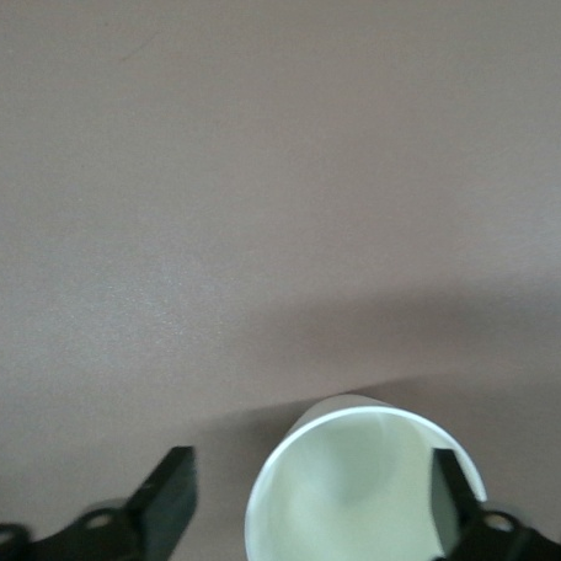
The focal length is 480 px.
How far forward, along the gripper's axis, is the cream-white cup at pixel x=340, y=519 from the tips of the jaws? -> 4.9 cm.
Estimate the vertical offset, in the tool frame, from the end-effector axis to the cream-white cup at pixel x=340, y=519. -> Down: 4.2 cm.
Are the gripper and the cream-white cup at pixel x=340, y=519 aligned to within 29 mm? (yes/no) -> No.
